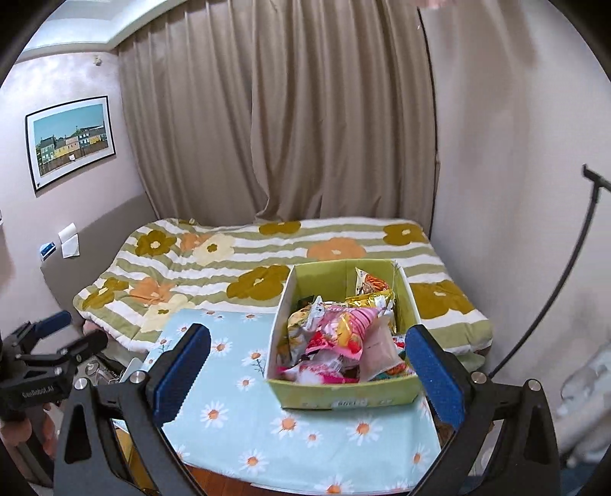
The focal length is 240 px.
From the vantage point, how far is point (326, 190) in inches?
59.43

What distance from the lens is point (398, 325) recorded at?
1.552 feet

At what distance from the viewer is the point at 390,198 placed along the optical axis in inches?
58.20

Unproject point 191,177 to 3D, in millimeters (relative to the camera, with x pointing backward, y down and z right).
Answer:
(-1544, -628, -867)

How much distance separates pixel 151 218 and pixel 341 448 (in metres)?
1.904

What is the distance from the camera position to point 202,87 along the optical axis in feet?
3.705

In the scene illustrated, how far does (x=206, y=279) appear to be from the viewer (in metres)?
1.072

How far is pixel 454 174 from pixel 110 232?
2163mm

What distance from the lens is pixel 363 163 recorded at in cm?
136.9

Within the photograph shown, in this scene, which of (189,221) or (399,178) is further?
(189,221)

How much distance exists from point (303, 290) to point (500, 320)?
2.775 feet

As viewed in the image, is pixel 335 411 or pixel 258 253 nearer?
pixel 335 411

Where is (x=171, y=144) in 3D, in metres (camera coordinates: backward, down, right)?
(-1.403, -0.876, -1.017)

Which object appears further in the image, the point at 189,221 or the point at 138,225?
the point at 189,221

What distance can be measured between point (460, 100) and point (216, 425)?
1.522 m

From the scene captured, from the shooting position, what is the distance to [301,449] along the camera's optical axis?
31.8cm

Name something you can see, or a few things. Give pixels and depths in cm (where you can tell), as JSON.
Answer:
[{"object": "black cable", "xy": [565, 275]}, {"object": "box", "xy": [344, 397], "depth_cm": 31.2}]

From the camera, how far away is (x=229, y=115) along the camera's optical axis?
4.079 ft
